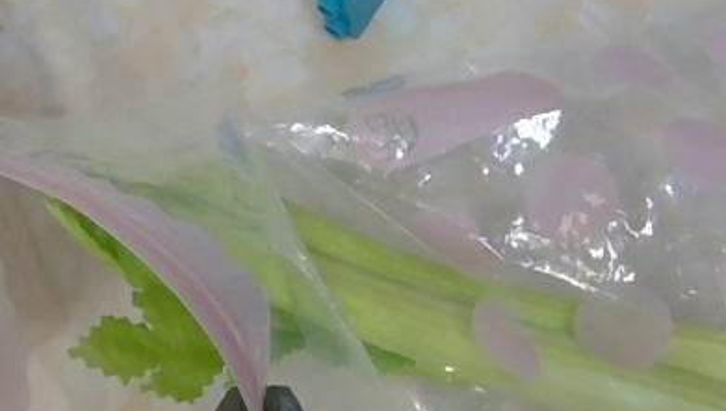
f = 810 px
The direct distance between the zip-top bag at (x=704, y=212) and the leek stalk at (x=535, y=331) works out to seven centimetres.
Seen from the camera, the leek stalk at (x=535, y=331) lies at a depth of twenty-nine centimetres.
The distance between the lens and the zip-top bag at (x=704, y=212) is thirty centimetres.
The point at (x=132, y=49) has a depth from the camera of thirty-five centimetres.
